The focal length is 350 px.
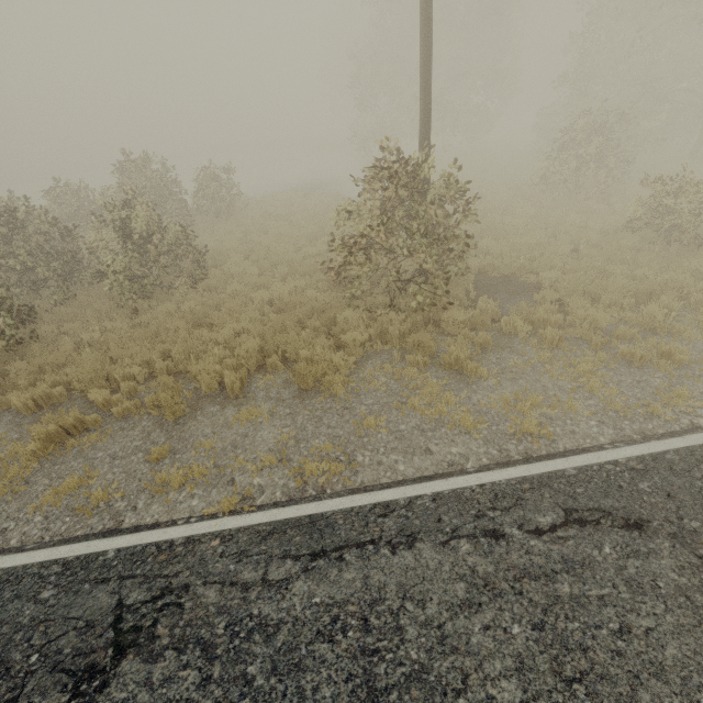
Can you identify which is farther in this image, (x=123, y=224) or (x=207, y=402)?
(x=123, y=224)

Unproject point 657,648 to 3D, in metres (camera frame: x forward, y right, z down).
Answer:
(2.99, 2.60, 2.53)

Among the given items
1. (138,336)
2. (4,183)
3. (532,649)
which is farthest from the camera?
(4,183)

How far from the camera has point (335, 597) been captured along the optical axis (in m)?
3.58

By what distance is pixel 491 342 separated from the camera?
7016 mm

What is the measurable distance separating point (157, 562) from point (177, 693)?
1352 millimetres

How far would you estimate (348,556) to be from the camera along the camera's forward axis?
3.91 meters

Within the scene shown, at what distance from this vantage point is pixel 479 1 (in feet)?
67.8

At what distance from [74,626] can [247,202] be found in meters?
20.4

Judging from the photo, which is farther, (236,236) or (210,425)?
(236,236)

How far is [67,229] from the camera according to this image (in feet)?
35.1

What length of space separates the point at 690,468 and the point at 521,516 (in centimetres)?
232

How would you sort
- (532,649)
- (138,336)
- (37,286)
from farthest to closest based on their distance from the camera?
1. (37,286)
2. (138,336)
3. (532,649)

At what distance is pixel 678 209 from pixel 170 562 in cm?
1362

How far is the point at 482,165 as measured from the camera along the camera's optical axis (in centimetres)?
2284

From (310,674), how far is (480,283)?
9.38 m

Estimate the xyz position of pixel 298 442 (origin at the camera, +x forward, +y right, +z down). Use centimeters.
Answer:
(561, -85, 145)

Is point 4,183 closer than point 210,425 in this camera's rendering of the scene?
No

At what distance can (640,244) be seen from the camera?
10242 millimetres

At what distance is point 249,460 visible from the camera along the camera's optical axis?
540cm

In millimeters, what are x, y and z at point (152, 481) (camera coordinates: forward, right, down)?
(5258, -2982, 1947)
